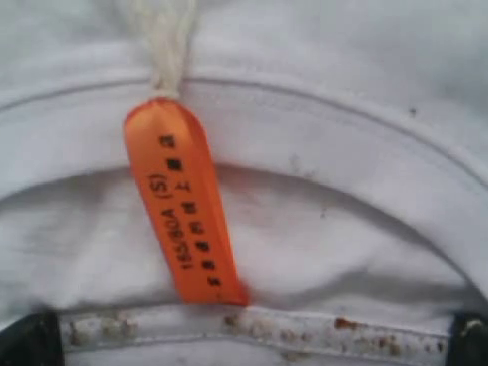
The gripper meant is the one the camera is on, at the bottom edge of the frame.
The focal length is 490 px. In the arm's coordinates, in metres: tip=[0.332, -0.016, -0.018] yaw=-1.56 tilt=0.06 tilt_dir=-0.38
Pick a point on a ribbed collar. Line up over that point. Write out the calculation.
Ribbed collar: pixel (256, 345)
Spot straight below the gripper: (260, 350)
Error right in the picture ≈ -0.001 m
Error up in the picture ≈ 0.003 m
Picture right, in the arm's axes = (cos(yaw), sin(yaw)) = (cos(-1.56), sin(-1.56)) = (0.011, -1.000)
Picture up, in the arm's axes = (-sin(yaw), cos(yaw)) = (1.000, 0.011)
Move = error right × picture right + error up × picture up = -0.001 × (0.011, -1.000) + 0.003 × (1.000, 0.011) = (0.003, 0.001) m
New position = tip + move = (0.332, -0.016) + (0.003, 0.001) = (0.335, -0.015) m
Length of the move = √(0.003² + 0.001²) = 0.003 m
Lined up before the move (within 0.02 m)? 0.003 < 0.02, so yes
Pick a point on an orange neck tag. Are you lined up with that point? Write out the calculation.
Orange neck tag: pixel (185, 211)
Spot straight below the gripper: (260, 350)
Error right in the picture ≈ -0.015 m
Error up in the picture ≈ 0.040 m
Picture right, in the arm's axes = (cos(yaw), sin(yaw)) = (cos(-1.56), sin(-1.56)) = (0.011, -1.000)
Picture up, in the arm's axes = (-sin(yaw), cos(yaw)) = (1.000, 0.011)
Move = error right × picture right + error up × picture up = -0.015 × (0.011, -1.000) + 0.040 × (1.000, 0.011) = (0.040, 0.015) m
New position = tip + move = (0.332, -0.016) + (0.040, 0.015) = (0.372, -0.001) m
Length of the move = √(0.040² + 0.015²) = 0.043 m
Lined up (within 0.02 m)? 0.043 ≥ 0.02, so no
